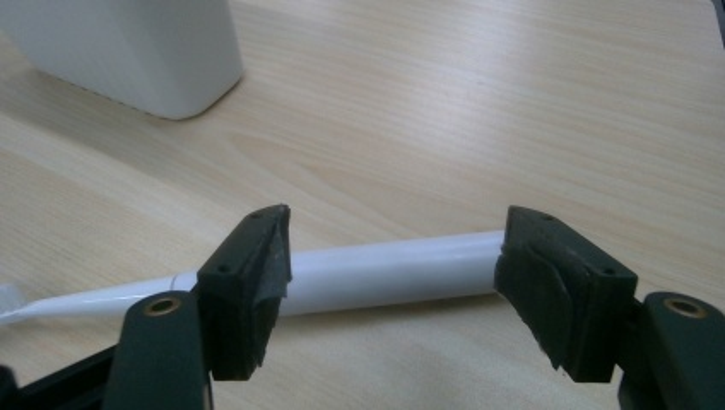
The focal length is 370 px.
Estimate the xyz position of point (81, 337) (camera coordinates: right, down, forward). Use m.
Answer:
(-0.111, 0.052, 0.145)

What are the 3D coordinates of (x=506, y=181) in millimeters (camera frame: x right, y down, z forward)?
(77, -12, 197)

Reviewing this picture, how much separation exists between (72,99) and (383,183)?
8.07 inches

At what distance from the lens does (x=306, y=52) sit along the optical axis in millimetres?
268

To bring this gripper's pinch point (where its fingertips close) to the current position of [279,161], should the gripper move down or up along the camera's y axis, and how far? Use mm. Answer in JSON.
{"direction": "up", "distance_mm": 30}

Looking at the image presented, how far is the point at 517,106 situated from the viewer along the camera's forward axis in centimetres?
23.5

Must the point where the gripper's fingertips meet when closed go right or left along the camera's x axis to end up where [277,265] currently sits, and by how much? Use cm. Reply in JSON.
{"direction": "left", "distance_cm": 2.8}

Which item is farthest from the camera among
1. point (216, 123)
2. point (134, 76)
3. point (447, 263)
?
point (216, 123)

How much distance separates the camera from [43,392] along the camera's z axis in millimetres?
57

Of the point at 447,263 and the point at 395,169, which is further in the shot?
the point at 395,169

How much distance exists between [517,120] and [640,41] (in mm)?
151

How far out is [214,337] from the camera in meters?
0.067

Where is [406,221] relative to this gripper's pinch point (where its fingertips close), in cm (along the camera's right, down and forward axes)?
(1.3, 0.2, 6.9)

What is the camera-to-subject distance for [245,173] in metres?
0.198

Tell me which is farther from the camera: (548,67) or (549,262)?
(548,67)

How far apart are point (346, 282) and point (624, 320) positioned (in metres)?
0.093

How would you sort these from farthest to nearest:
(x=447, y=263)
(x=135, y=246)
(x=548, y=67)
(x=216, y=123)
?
1. (x=548, y=67)
2. (x=216, y=123)
3. (x=135, y=246)
4. (x=447, y=263)

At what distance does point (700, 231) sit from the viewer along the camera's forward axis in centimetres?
18.0

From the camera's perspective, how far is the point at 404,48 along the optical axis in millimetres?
273

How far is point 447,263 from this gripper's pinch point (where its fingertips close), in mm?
44

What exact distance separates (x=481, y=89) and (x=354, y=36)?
105 millimetres

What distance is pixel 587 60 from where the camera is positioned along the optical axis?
26.7 cm

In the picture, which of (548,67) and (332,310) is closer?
(332,310)

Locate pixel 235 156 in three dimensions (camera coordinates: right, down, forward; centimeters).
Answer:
(-7.0, -2.7, 20.5)

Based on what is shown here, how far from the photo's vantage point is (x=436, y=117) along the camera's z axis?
22.8 centimetres

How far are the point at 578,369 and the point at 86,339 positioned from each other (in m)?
0.169

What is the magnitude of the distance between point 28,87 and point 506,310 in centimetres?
31.3
